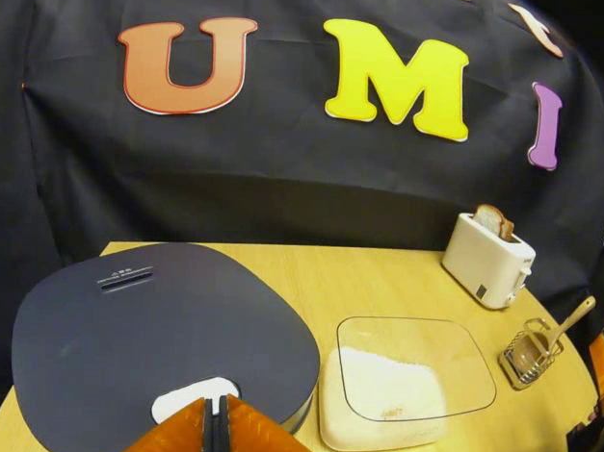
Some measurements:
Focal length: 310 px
Prompt: The spot at pixel (265, 61) or the button near (194, 397), farther from camera?
Response: spot at pixel (265, 61)

Prompt: Which of these is closer to the viewer: the spot at pixel (363, 197) or the spot at pixel (227, 397)?
Response: spot at pixel (227, 397)

Prompt: Does the spot at pixel (284, 165) fall at a range of less than 1000mm from the camera?
Response: Yes.

